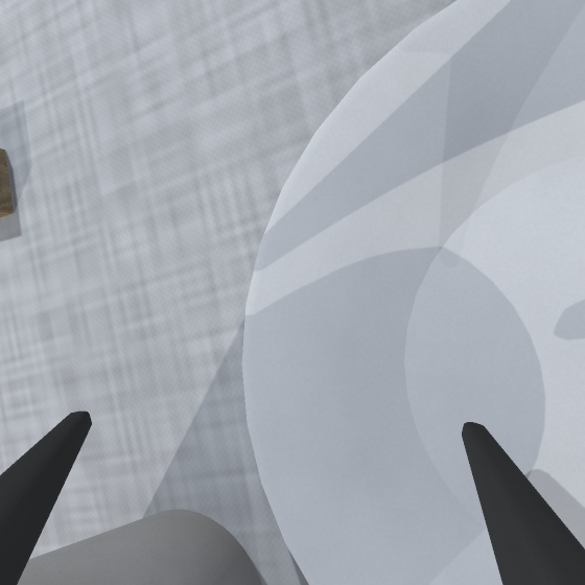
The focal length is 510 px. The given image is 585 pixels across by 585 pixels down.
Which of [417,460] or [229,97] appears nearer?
[417,460]

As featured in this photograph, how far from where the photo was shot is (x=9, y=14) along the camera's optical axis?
0.213 meters

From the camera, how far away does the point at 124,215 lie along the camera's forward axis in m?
0.191

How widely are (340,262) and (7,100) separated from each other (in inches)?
6.62

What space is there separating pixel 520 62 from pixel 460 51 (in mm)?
15

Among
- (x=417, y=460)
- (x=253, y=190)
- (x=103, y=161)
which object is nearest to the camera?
(x=417, y=460)

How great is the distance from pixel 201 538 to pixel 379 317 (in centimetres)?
9.2

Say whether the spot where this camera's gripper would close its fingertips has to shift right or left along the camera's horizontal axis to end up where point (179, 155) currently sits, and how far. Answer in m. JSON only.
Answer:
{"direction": "left", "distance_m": 0.036}

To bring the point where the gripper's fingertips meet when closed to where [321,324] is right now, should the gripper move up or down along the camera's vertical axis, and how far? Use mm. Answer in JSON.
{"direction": "up", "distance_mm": 23}

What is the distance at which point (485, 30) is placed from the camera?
0.121 metres

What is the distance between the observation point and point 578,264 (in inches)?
5.09

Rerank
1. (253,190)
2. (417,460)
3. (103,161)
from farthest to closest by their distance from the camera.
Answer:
1. (103,161)
2. (253,190)
3. (417,460)

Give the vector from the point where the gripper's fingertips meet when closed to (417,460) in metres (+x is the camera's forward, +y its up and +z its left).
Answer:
(0.023, -0.016, -0.040)

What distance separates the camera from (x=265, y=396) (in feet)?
0.473

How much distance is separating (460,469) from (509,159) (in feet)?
0.280

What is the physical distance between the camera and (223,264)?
17.5 cm

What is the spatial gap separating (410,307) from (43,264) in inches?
5.93

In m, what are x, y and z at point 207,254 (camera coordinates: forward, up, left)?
(0.177, 0.013, 0.030)

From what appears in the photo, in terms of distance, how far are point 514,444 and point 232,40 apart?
0.503 feet

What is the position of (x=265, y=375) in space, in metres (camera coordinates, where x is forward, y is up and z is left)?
(0.144, -0.024, 0.008)

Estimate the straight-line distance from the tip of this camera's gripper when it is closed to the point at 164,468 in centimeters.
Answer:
8.4

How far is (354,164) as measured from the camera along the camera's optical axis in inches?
5.38

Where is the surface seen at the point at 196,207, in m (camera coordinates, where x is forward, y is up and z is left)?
(0.179, 0.030, 0.034)

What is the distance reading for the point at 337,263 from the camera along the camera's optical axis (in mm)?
144

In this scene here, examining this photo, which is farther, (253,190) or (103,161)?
(103,161)

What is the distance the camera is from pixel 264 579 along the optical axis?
171mm
